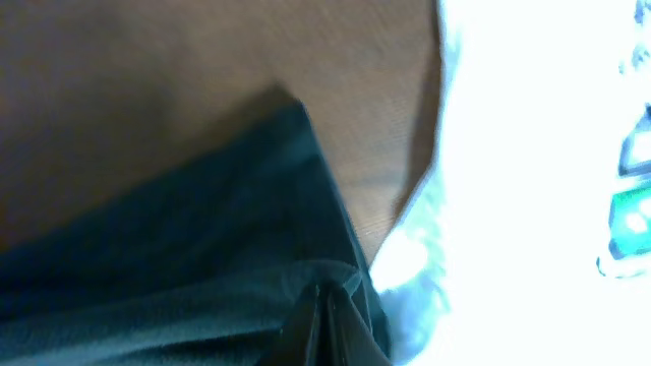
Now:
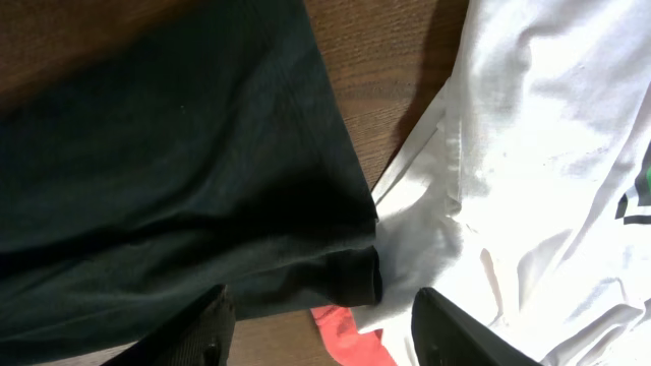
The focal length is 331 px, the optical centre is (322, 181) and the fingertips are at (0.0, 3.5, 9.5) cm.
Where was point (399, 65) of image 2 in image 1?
[390, 159]
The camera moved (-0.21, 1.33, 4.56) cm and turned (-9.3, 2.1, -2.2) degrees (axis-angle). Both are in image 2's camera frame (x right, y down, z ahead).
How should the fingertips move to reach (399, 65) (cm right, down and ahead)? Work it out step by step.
In image 1: (390, 159)
Lens distortion: small
Corrected for the turn = (390, 159) rotated by (9.3, -2.1, 2.2) degrees = (381, 107)
Disparity in y = 107 − 65 = 42 px
Pixels from centre = 107 − 181 = -74 px
Depth = (focal length × move down − pixels from centre × move ahead) ÷ disparity = (331 × 1.33 − (-74) × 4.56) ÷ 42 = (440.23 − (-337.44)) ÷ 42 = 777.67 ÷ 42 = 18.5 cm
Right of the camera = (x − centre x) × depth ÷ focal length = (399 − 322) × 18.5 ÷ 331 = 4.3 cm
Down from the camera = (y − centre y) × depth ÷ focal length = (65 − 181) × 18.5 ÷ 331 = -6.5 cm
Offset = (right, down, depth) − fingertips = (4.3, -6.5, 18.5) − (0.0, 3.5, 9.5) = (4.3, -10.0, 9.0) cm
Between the fingers? no
